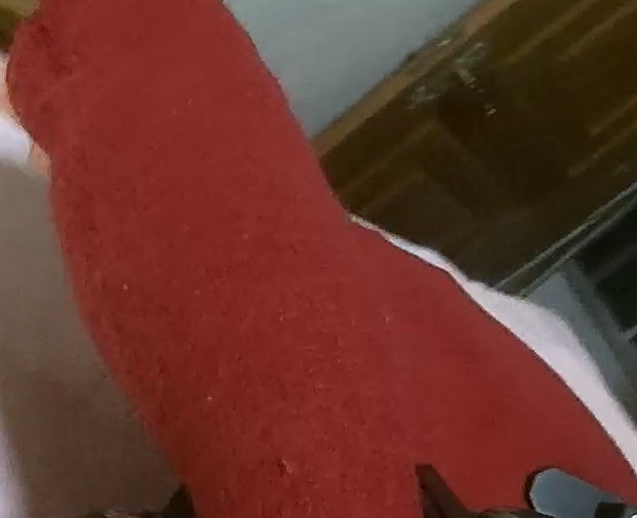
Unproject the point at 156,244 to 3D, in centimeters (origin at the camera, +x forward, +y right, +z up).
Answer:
(14.1, -3.1, 0.3)

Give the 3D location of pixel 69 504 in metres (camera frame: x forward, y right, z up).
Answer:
(0.205, -0.075, -0.073)

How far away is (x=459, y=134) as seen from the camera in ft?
4.90

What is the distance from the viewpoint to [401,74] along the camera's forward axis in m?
1.35

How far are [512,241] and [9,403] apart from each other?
1.82 meters

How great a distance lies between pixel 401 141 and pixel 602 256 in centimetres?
223.1

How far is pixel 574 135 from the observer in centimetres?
164.7

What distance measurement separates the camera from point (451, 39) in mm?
1314

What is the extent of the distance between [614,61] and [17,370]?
154.0 centimetres

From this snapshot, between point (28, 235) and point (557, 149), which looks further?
point (557, 149)

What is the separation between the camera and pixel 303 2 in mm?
1239

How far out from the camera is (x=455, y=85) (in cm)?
138.0

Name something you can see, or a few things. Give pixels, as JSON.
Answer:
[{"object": "red knitted garment", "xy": [237, 315]}]

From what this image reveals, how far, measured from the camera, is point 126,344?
138 mm

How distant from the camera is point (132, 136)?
0.15 meters

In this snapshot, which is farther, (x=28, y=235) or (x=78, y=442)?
(x=28, y=235)

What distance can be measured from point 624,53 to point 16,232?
1.51 m
